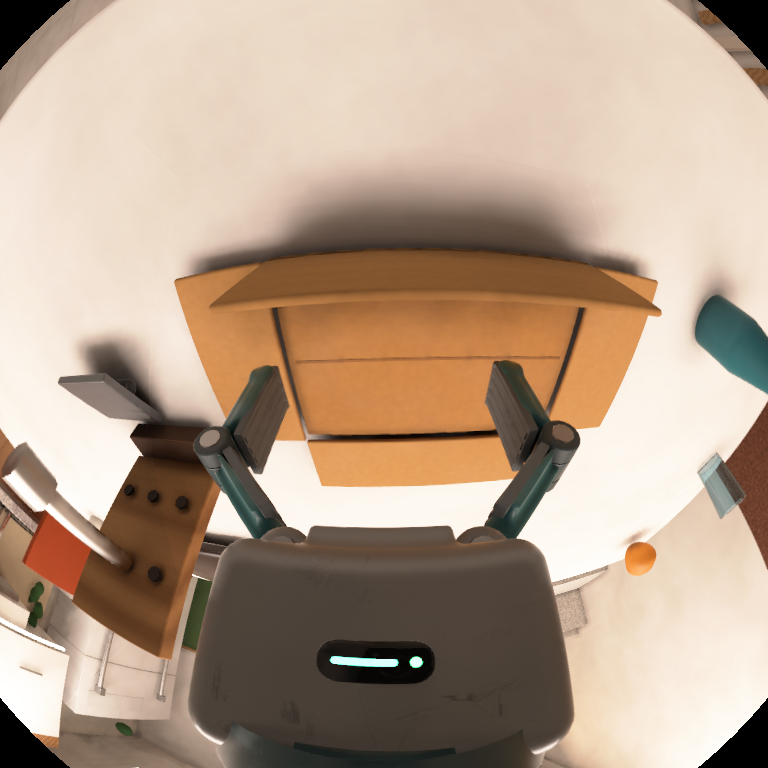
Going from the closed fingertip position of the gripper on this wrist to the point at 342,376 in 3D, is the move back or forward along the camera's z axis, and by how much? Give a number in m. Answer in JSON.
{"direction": "forward", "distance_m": 0.048}

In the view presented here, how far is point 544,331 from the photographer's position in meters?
0.162

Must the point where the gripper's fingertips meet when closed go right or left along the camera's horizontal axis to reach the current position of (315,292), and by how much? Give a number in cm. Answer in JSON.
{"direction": "left", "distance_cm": 2.2}

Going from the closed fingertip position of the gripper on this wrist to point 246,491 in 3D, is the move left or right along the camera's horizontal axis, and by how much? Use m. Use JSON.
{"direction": "left", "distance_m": 0.041}

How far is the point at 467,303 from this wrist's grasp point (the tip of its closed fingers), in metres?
0.064

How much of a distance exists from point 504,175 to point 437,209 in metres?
0.042

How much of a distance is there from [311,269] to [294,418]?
11.4cm

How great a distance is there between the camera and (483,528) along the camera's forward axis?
0.215 feet

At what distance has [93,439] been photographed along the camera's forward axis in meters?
0.261

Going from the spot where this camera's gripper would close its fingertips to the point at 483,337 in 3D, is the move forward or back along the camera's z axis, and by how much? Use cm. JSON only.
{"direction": "forward", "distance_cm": 3.0}

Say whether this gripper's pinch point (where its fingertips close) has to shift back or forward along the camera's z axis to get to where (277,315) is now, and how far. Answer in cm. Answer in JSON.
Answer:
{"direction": "forward", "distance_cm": 3.4}

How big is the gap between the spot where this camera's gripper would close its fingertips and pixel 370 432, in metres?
0.086

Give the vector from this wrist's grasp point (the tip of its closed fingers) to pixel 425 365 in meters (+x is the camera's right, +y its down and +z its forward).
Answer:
(0.024, -0.011, 0.042)

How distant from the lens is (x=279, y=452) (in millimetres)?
248

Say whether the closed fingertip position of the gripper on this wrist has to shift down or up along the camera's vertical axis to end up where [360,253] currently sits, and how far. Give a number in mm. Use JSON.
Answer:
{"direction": "up", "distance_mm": 61}

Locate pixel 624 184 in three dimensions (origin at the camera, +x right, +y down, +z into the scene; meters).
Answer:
(0.144, -0.120, 0.109)

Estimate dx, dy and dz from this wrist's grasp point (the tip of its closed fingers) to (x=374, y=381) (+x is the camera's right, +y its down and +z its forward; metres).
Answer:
(-0.007, -0.001, 0.050)

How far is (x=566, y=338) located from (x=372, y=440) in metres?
0.150

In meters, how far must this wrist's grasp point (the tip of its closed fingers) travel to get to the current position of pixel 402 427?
0.082

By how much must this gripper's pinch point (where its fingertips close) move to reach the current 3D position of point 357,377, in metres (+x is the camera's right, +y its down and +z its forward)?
(-0.017, -0.004, 0.048)
